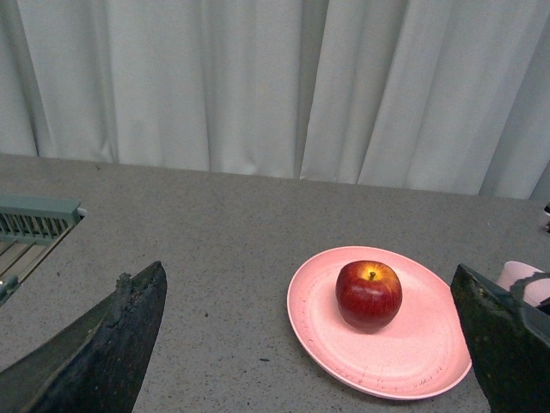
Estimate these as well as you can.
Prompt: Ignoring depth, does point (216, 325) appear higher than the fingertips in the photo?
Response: No.

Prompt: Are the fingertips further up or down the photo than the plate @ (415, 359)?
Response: Up.

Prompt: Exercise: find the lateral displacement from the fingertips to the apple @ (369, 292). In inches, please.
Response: Right: 4 in.

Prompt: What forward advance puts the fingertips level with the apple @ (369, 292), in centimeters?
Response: 21 cm.

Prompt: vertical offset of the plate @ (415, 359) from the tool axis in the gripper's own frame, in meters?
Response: Down: 0.28 m.

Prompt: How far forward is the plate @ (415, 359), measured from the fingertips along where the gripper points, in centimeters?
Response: 18 cm.

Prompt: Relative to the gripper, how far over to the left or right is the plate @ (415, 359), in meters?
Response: Right: 0.15 m.

